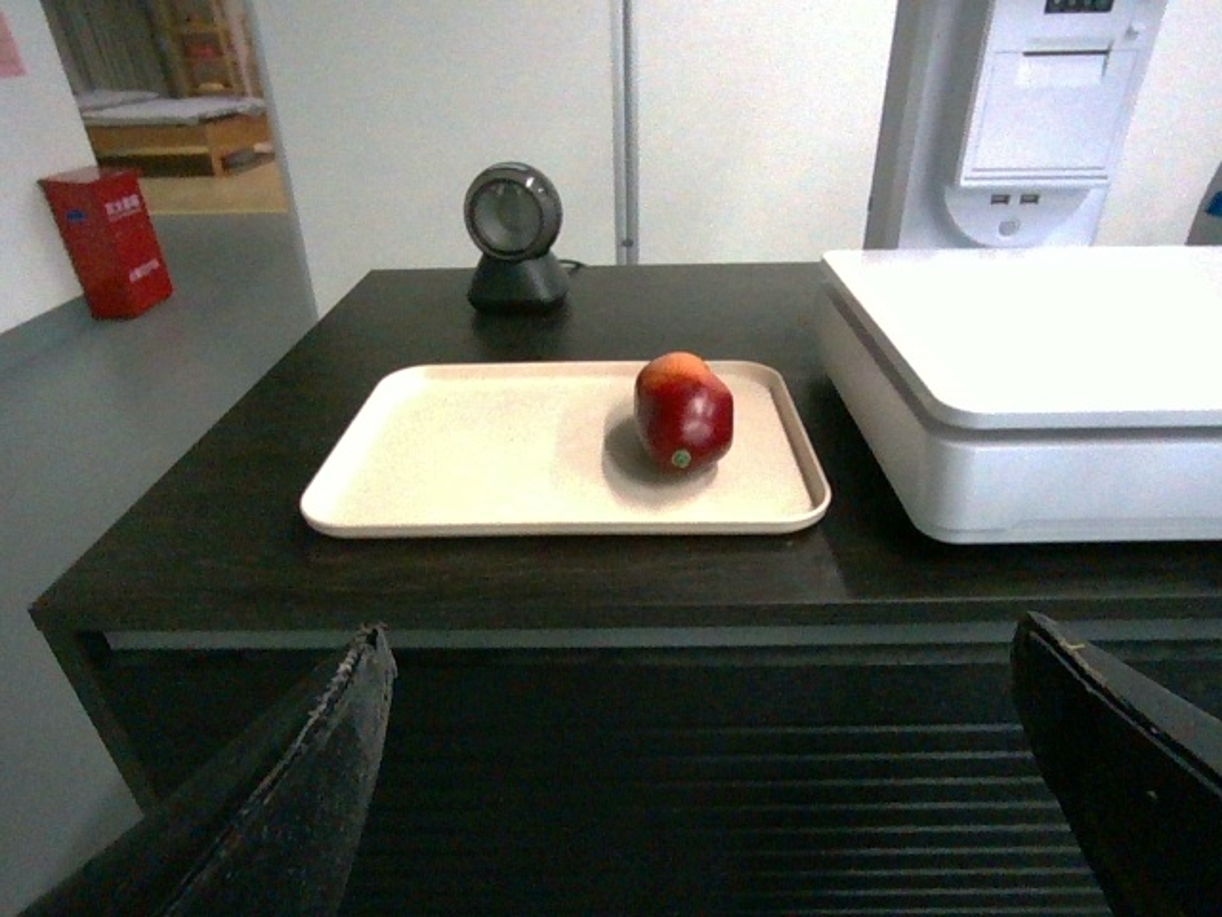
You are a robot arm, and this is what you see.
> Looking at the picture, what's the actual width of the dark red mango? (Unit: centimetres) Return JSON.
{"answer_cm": 5.8}
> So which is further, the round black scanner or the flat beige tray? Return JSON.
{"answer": "round black scanner"}
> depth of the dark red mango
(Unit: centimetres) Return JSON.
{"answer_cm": 44.4}
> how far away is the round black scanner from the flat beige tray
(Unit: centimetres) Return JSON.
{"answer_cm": 31.2}
